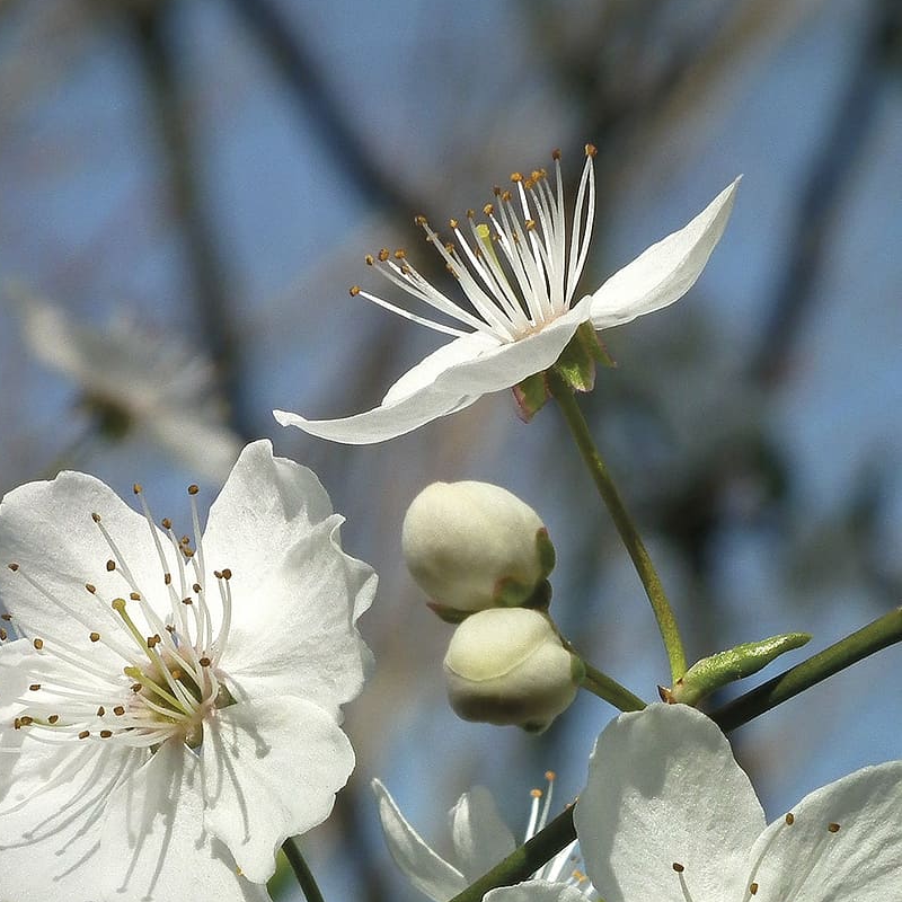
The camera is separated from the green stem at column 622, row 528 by twelve centimetres.
